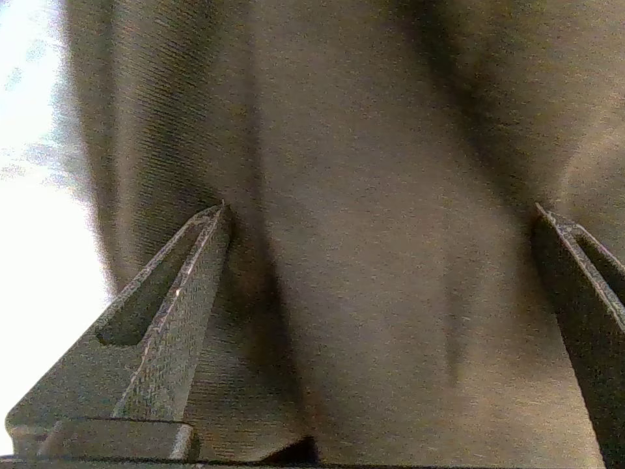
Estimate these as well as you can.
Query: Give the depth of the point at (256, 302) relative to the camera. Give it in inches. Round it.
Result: It's about 5 inches away.
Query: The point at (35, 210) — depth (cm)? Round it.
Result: The depth is 12 centimetres.
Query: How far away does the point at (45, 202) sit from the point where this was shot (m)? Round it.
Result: I'd say 0.12 metres.
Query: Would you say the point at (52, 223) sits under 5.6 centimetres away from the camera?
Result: No.
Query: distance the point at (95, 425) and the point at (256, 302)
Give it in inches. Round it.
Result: They're about 3 inches apart.
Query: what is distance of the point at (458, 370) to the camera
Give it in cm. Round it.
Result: Depth: 13 centimetres.
